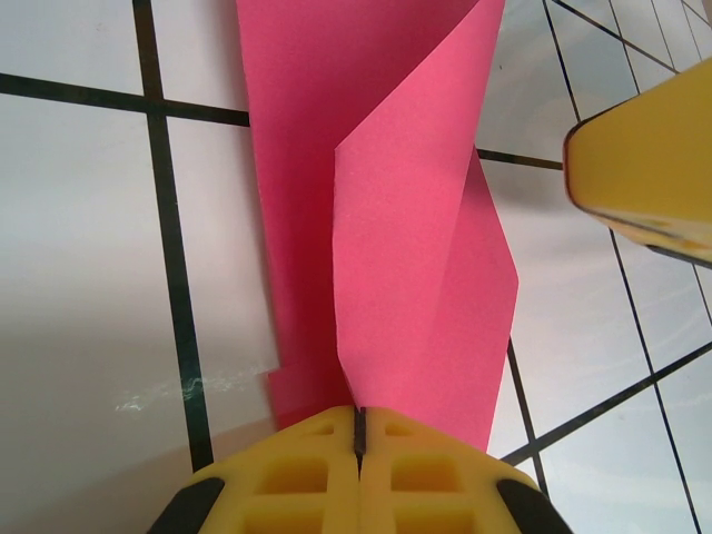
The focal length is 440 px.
Prompt: am i right that the surface at (444, 197) is further from camera than the surface at (131, 308)
Response: yes

Prompt: Estimate the depth separation of the surface at (552, 470) relative to the surface at (421, 171).
Response: about 2.8 centimeters

Prompt: For this photo, is the surface at (384, 76) or the surface at (45, 104) closer to the camera?
Response: the surface at (45, 104)

Prompt: how far apart the pink paper at pixel (389, 279) and the surface at (552, 470)
Response: about 9.0 centimeters

Prompt: At what distance from the camera does the pink paper at pixel (389, 279) appear?
Response: about 10.6 centimeters

Prompt: what is distance of the surface at (406, 329) to the camera
Response: about 10.9 centimeters

Prompt: how far away is the surface at (131, 308) from the surface at (384, 76)
Response: about 9.4 centimeters

